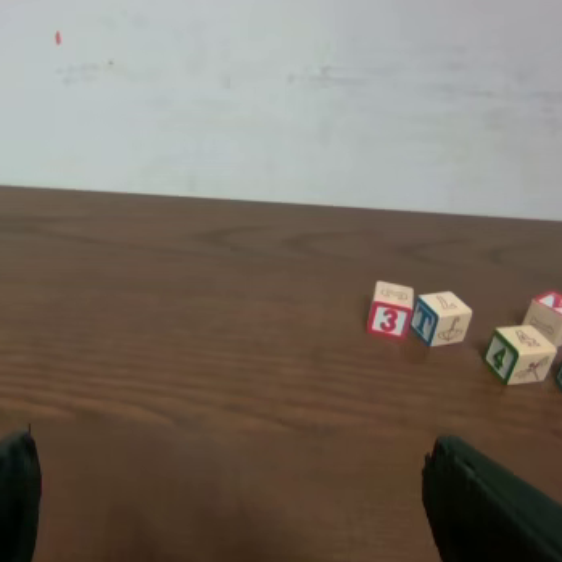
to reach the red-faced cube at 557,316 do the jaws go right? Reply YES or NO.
YES
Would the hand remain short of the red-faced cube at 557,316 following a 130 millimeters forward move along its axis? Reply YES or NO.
YES
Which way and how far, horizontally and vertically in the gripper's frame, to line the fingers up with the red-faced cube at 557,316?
right by 247 millimeters, down by 130 millimeters
